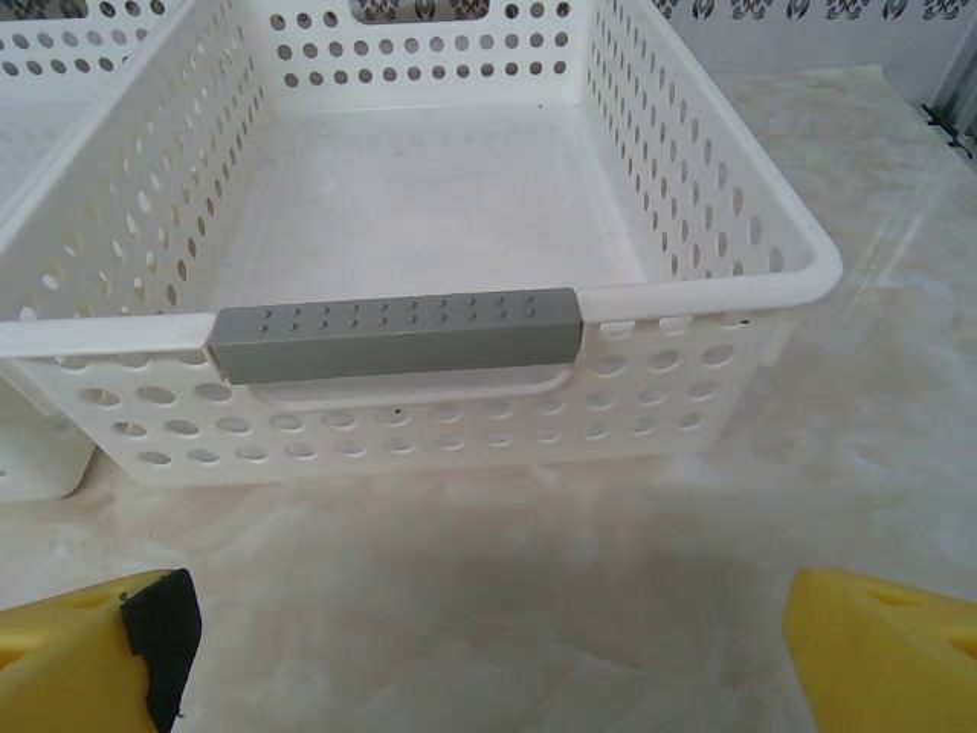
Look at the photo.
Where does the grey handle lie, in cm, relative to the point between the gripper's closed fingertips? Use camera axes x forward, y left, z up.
3.6, 0.8, 4.4

